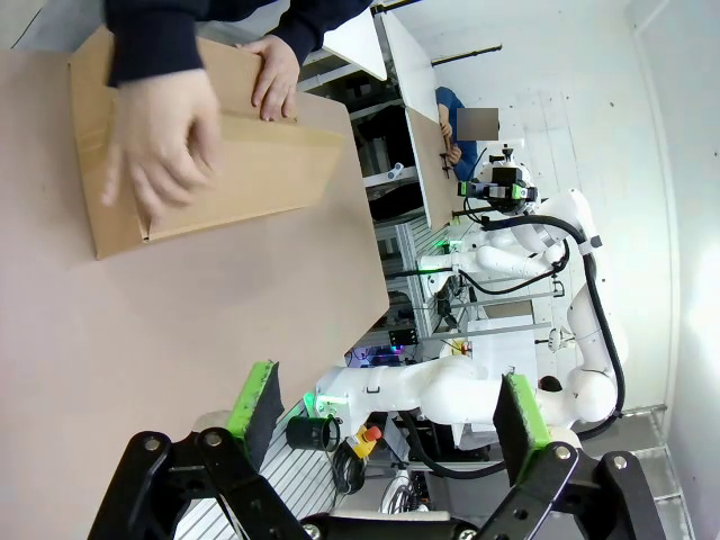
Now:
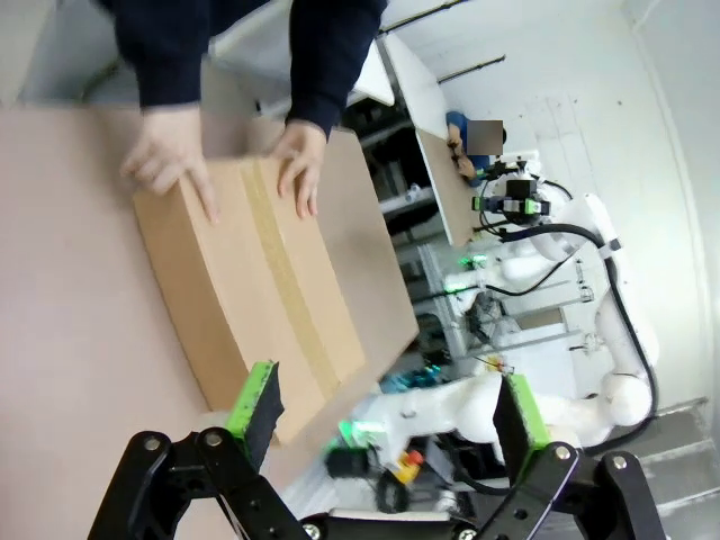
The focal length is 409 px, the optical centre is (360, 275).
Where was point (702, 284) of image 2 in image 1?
[674, 292]
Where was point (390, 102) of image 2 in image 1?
[383, 77]
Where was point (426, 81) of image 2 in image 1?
[421, 62]
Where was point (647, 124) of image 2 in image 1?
[637, 129]
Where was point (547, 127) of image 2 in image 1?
[536, 120]
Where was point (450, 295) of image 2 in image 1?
[423, 275]
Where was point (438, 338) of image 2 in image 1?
[405, 316]
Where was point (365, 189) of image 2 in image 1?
[348, 163]
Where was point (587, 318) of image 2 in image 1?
[557, 313]
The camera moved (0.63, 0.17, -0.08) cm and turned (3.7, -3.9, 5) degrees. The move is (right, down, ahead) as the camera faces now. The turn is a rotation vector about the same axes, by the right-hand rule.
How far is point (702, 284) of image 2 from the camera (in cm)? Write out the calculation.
Same point in image 1: (674, 292)
Lens distortion: too large to triangulate
Depth ≈ 246.2 cm
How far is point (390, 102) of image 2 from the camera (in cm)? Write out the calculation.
Same point in image 1: (383, 77)
Lens distortion: too large to triangulate
Depth ≈ 149.1 cm
